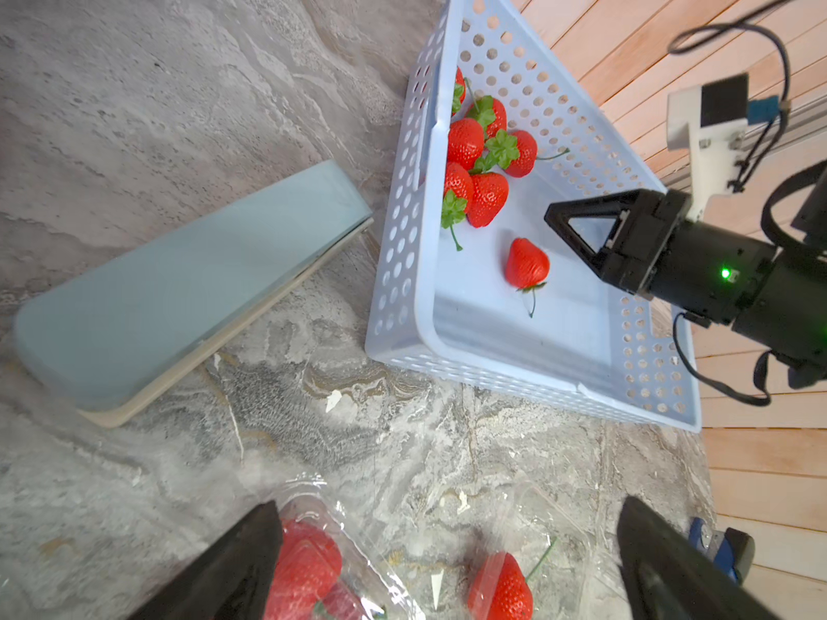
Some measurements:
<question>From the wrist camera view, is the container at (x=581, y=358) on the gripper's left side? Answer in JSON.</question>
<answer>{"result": false}</answer>
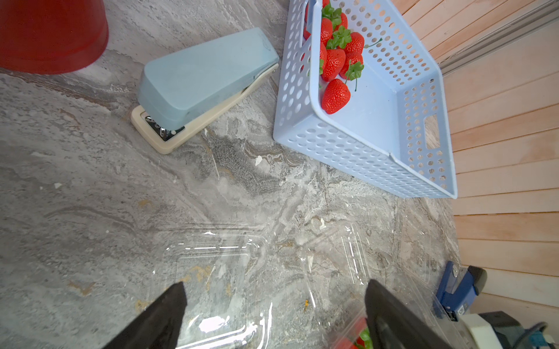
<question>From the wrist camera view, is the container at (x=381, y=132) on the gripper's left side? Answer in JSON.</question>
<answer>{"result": false}</answer>
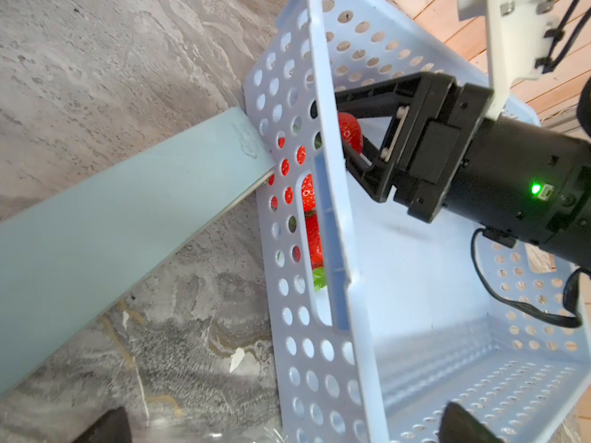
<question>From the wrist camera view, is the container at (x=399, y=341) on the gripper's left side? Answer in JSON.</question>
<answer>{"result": false}</answer>
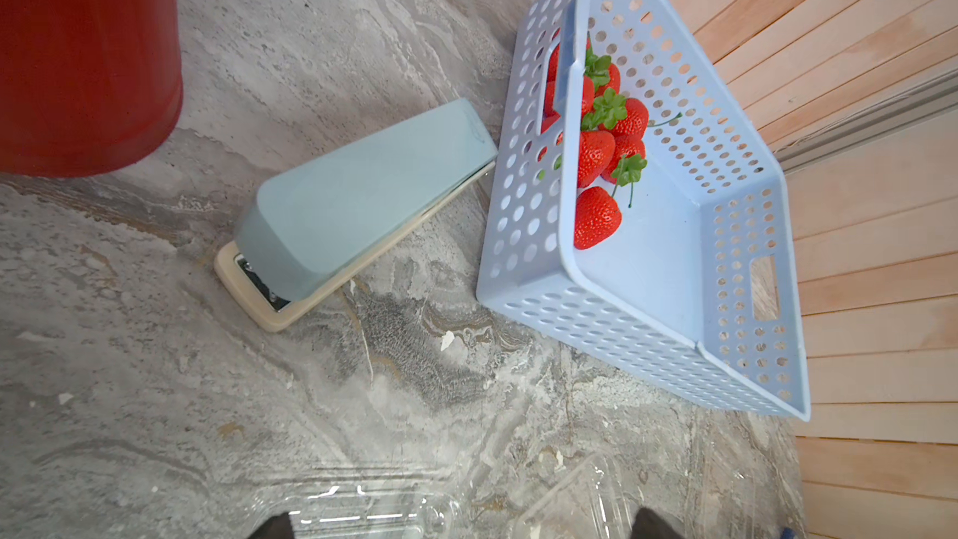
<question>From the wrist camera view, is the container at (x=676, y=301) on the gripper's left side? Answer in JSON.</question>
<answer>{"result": false}</answer>
